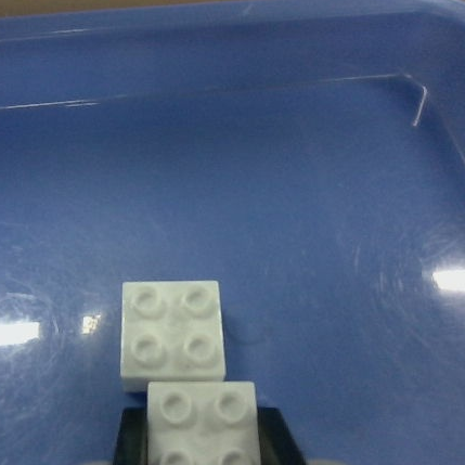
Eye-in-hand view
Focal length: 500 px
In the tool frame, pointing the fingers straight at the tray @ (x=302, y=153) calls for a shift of 4.8 cm to the right and 9.8 cm up.
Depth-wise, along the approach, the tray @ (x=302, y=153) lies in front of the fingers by 6.6 cm.
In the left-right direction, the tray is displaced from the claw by 4.8 cm to the right.
